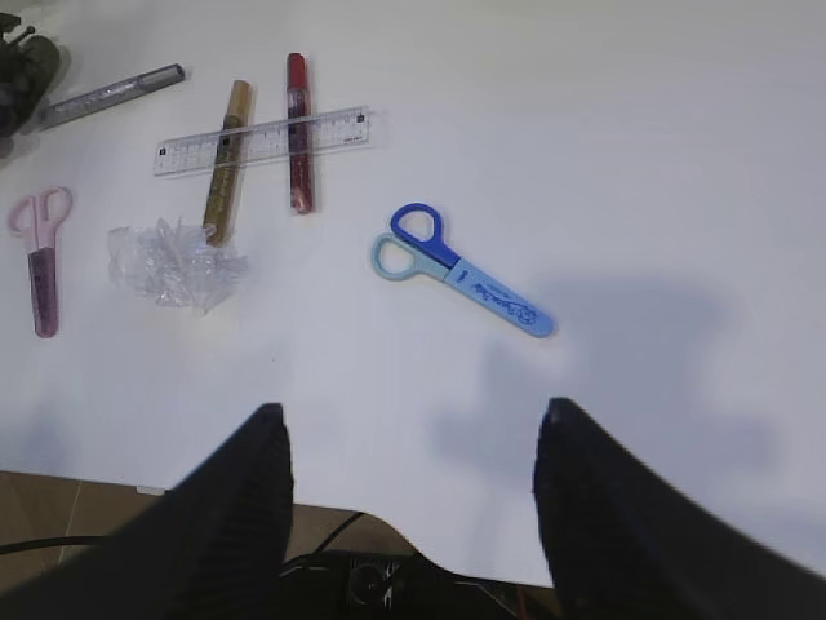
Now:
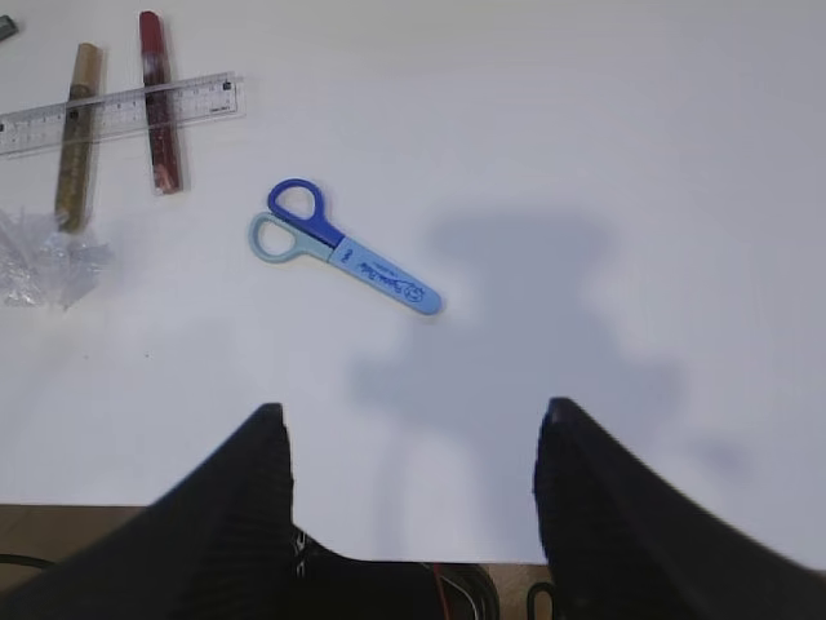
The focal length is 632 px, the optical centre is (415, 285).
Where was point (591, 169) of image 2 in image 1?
[715, 203]
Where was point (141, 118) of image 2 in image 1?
[283, 146]
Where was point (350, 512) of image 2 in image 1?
[452, 525]
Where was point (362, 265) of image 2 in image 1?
[476, 286]
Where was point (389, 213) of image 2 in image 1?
[504, 238]
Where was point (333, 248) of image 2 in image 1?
[449, 269]
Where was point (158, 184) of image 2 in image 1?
[293, 204]
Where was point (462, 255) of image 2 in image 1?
[576, 281]
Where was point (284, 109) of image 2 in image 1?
[411, 139]
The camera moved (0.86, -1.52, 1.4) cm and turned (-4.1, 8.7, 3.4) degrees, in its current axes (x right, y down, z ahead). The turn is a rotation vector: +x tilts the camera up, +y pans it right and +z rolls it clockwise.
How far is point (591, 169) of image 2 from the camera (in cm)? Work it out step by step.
In image 1: (715, 203)
Lens distortion: small
Without the rotation = (715, 203) rotated by (4.1, -8.7, -3.4) degrees = (601, 148)
Shift in y = 148 - 169 = -21 px
Pixels from centre = 148 - 285 = -137 px
Depth = (focal length · move down - pixels from centre · move ahead) / shift = (632 · (-1.52) - (-137) · 1.4) / (-21) = (-960.64 - (-191.8)) / (-21) = -768.84 / (-21) = 36.6 cm
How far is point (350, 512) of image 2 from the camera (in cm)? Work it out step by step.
In image 1: (452, 525)
Lens distortion: small
Without the rotation = (452, 525) rotated by (4.1, -8.7, -3.4) degrees = (369, 475)
Shift in y = 475 - 512 = -37 px
Pixels from centre = 475 - 285 = 190 px
Depth = (focal length · move down - pixels from centre · move ahead) / shift = (632 · (-1.52) - 190 · 1.4) / (-37) = (-960.64 - 266) / (-37) = -1226.64 / (-37) = 33.2 cm
